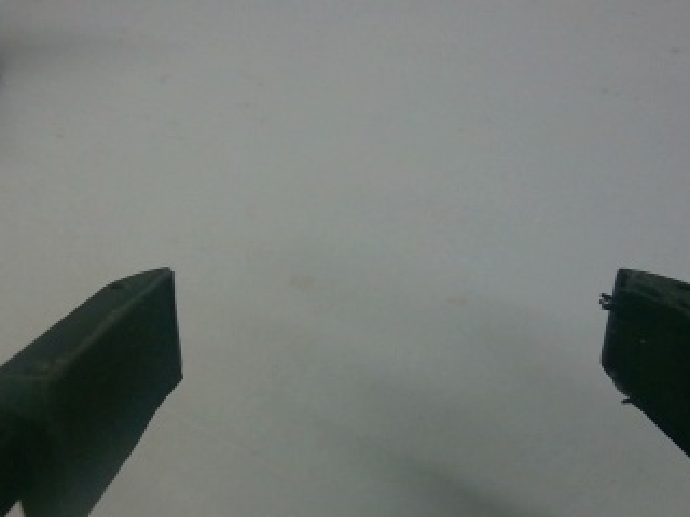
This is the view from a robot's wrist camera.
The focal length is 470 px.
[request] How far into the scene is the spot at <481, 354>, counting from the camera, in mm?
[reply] That's 155 mm.
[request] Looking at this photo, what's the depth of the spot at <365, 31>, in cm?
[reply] 27.4 cm.
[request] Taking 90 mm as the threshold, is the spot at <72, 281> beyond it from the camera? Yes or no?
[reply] Yes.
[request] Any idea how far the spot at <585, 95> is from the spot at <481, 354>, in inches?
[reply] Estimated: 5.7 in.
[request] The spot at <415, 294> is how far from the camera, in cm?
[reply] That's 17.0 cm.
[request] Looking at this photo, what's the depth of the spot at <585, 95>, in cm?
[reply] Maybe 22.1 cm.
